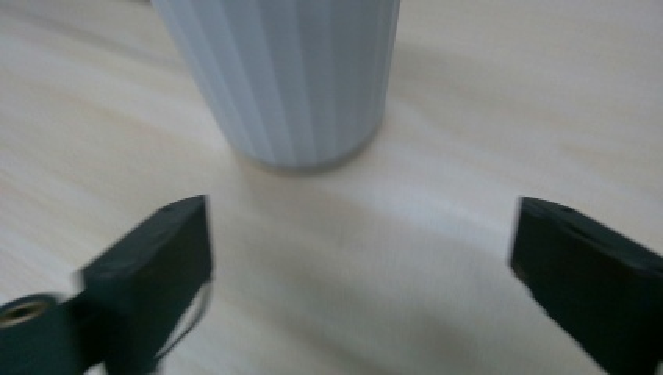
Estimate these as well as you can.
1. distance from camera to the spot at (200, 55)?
The spot at (200, 55) sits about 107 mm away.
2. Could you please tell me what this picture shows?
It shows the lower part of a pale grey, ribbed, cup-like container on a light wood-look surface, with dark gripper fingers at the edges.
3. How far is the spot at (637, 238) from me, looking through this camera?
Around 137 mm.
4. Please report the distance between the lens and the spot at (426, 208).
148 mm or so.
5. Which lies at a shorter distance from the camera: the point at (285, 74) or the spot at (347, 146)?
The point at (285, 74) is closer.
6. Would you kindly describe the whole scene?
A pale grey container with vertical ribs and a tapered base stands on a light surface with a wood-like grain, and its top is out of view. Two dark gripper fingers reach in from the lower left and lower right, with open space between them. The picture is rather blurry, and soft shadows fall across the surface.
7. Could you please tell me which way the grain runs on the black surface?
The surface is actually pale, not black.
